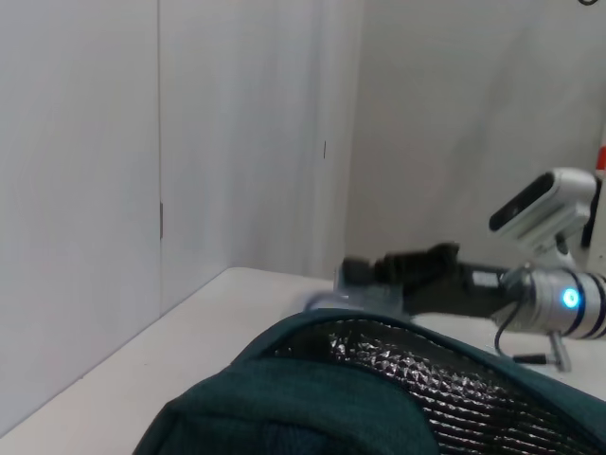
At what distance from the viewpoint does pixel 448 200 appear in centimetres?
179.0

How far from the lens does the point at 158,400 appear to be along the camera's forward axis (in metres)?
0.562

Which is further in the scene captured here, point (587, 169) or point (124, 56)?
point (587, 169)

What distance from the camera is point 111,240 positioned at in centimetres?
59.1

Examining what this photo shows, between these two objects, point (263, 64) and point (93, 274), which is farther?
point (263, 64)

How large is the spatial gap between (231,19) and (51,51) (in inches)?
14.35

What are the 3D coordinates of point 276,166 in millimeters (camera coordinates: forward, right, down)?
(1075, -37, -120)

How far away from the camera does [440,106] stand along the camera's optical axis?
5.655ft

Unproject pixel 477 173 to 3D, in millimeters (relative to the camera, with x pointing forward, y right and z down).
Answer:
(1748, 545, -171)

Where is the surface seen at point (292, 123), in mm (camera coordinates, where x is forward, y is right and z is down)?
(1128, -10, -209)

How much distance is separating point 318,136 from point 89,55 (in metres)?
0.865

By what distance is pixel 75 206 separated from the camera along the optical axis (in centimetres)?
52.8

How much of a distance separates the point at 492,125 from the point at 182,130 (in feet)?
4.074

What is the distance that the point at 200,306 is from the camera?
2.563 ft

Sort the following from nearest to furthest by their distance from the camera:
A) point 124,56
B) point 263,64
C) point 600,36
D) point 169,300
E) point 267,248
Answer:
point 124,56 < point 169,300 < point 263,64 < point 267,248 < point 600,36

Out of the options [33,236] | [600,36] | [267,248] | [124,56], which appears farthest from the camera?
[600,36]

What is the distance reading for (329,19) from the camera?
1287 mm

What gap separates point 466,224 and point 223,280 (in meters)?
1.119

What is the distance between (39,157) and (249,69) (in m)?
0.461

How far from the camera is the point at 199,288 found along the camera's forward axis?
0.830 metres

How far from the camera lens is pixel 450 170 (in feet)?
5.791

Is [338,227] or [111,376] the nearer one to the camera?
[111,376]

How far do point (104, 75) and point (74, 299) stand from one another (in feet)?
0.694
